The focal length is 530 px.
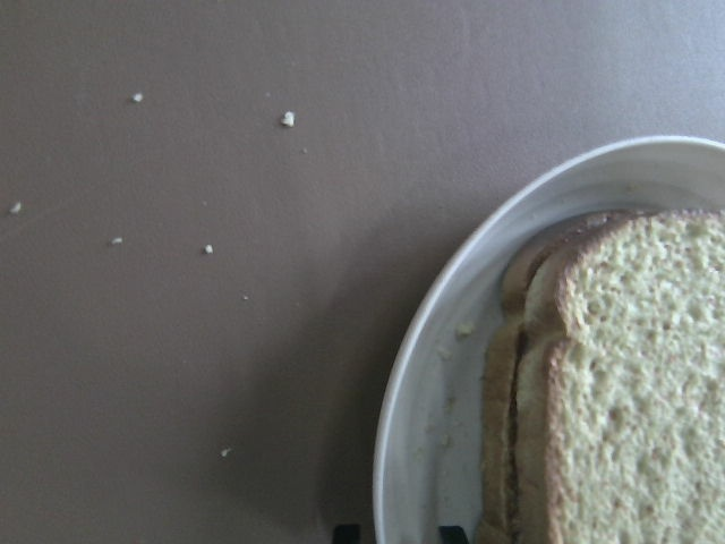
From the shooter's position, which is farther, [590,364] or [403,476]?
[403,476]

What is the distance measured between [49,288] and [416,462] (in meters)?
0.116

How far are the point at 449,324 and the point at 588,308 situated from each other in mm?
42

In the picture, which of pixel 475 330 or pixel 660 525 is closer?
pixel 660 525

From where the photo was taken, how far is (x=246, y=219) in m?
0.152

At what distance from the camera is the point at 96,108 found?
13.9 centimetres

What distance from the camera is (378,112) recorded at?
16.2 centimetres

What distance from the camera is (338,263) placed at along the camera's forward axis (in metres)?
0.161

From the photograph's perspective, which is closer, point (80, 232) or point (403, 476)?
point (80, 232)

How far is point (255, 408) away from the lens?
0.514ft

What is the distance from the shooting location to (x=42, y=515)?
0.142m

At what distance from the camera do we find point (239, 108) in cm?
15.0

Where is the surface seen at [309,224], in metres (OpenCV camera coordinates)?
(-0.016, -0.015, 0.158)

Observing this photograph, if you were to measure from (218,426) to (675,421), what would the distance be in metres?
0.127

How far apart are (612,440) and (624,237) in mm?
54

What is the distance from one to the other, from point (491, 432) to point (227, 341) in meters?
0.086

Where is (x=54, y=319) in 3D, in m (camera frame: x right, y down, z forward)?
(-0.082, 0.012, 0.139)

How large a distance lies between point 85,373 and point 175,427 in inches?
1.12

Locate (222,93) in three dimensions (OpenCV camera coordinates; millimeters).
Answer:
(-39, -51, 148)

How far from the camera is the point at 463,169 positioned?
0.172m

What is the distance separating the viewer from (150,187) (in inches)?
5.68
